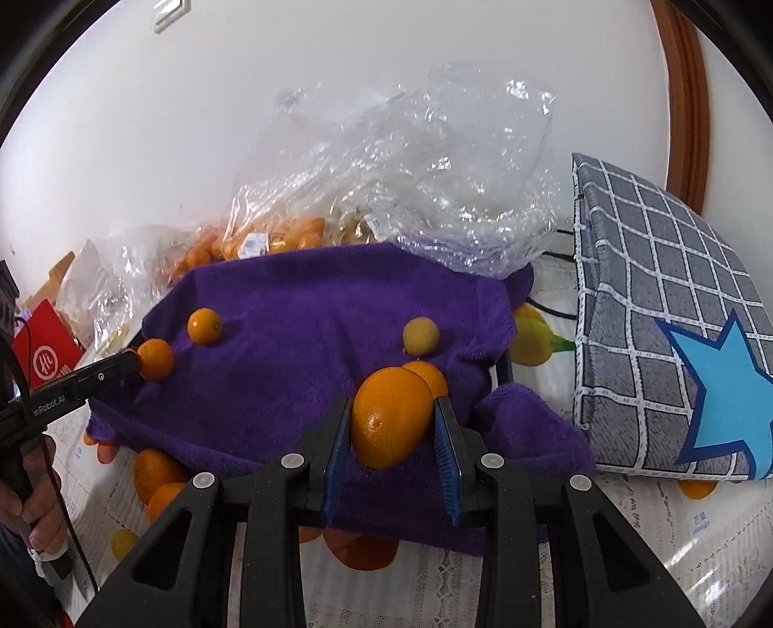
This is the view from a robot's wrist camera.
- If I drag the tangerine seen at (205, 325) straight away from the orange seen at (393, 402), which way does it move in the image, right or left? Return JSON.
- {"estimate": "left"}
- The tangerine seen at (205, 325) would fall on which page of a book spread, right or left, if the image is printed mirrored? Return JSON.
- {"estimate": "right"}
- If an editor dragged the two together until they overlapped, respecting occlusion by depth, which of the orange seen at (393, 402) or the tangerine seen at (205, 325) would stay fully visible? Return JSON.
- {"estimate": "the orange"}
